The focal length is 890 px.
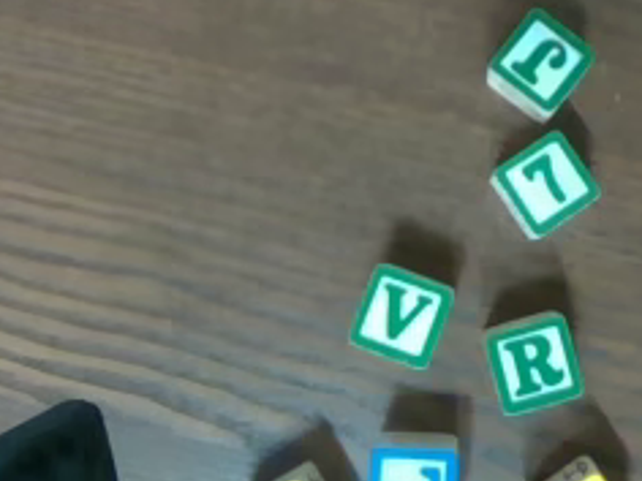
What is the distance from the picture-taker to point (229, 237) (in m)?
0.366

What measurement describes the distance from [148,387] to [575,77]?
0.662 ft

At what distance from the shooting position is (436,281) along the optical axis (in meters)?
0.353

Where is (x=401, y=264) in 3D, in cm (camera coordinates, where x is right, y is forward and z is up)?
(3.3, 35.5, -1.0)

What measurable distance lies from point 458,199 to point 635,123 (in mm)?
79

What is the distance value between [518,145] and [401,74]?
0.056 m

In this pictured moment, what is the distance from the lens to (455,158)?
0.354 meters

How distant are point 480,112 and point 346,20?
6.7cm

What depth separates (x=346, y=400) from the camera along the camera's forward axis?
0.357 metres

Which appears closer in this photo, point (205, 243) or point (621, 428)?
point (621, 428)

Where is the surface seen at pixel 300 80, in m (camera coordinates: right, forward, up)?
(-0.007, 0.365, 0.065)

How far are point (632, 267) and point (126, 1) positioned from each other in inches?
9.13

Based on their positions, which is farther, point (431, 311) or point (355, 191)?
point (355, 191)

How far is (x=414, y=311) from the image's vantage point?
0.324 m

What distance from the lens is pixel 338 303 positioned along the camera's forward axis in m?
0.359

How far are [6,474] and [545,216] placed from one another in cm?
25.3

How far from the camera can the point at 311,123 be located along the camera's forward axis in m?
0.363

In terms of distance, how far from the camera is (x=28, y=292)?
0.378 metres

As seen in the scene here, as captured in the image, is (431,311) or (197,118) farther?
(197,118)

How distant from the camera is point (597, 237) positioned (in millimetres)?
344

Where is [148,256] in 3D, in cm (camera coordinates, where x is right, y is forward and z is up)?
(-6.4, 37.1, -0.5)
